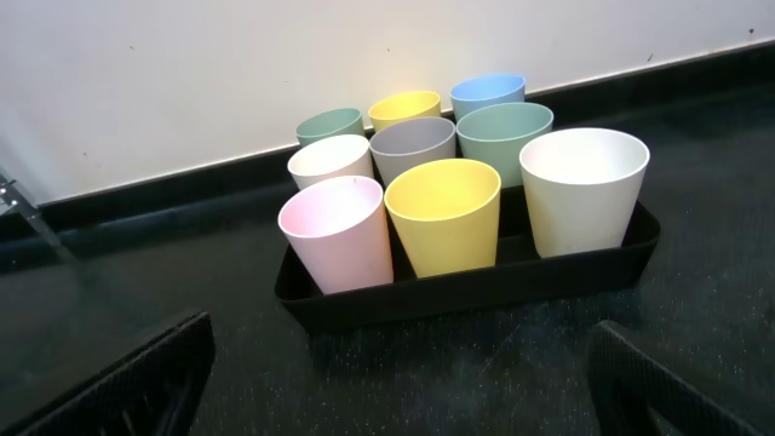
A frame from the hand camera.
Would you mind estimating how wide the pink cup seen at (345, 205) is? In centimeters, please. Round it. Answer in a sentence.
The physical width of the pink cup seen at (345, 205) comes out to 7 centimeters.
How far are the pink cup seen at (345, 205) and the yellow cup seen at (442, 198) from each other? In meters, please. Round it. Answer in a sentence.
In the real scene, the pink cup seen at (345, 205) and the yellow cup seen at (442, 198) are separated by 0.07 meters, point to point.
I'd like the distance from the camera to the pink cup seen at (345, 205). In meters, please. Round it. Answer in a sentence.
The camera sees the pink cup seen at (345, 205) at a depth of 0.30 meters.
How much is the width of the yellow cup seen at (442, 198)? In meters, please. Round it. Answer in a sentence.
To grasp the yellow cup seen at (442, 198), the gripper must open about 0.07 meters.
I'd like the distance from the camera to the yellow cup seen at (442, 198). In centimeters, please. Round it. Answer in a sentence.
Seen from the camera, the yellow cup seen at (442, 198) lies at a depth of 30 centimeters.
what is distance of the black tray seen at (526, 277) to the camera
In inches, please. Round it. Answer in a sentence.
From the viewpoint of this photo, the black tray seen at (526, 277) is 10 inches away.
